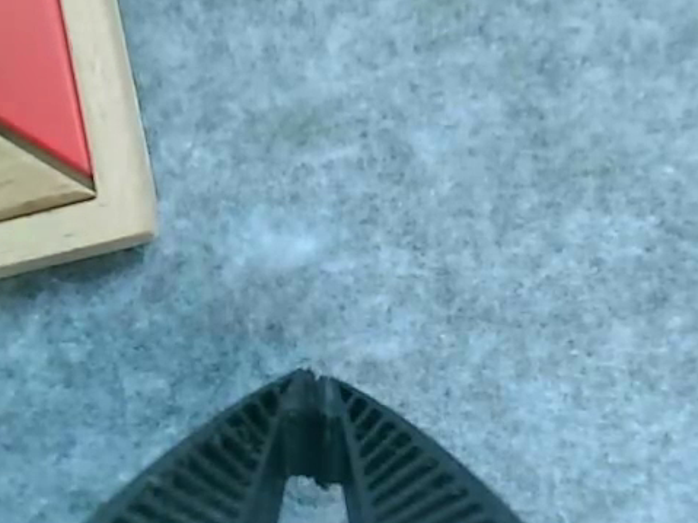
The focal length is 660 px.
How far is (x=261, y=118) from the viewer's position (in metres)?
0.14

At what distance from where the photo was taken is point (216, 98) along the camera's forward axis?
145 millimetres

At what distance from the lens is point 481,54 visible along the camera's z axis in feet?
0.47

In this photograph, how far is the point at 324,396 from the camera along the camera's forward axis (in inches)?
4.60

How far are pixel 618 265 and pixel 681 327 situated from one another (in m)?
0.02

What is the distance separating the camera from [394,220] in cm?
13.9

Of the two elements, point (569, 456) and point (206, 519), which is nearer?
point (206, 519)

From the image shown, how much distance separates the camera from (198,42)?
0.15 m

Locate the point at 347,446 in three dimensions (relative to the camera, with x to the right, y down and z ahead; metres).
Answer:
(0.000, 0.029, 0.103)

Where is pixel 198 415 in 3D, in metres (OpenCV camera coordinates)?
(-0.031, 0.032, 0.135)

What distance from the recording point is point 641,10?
0.471ft

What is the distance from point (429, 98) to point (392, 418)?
71 mm

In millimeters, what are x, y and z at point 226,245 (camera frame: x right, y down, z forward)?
(-26, -3, 140)

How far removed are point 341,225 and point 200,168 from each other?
33 mm

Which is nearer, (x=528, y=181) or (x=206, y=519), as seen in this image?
(x=206, y=519)

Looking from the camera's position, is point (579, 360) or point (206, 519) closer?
point (206, 519)

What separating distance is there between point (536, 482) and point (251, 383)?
0.06 metres

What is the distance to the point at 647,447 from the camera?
130 mm

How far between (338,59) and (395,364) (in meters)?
0.07

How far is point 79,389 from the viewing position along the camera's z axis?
137 millimetres
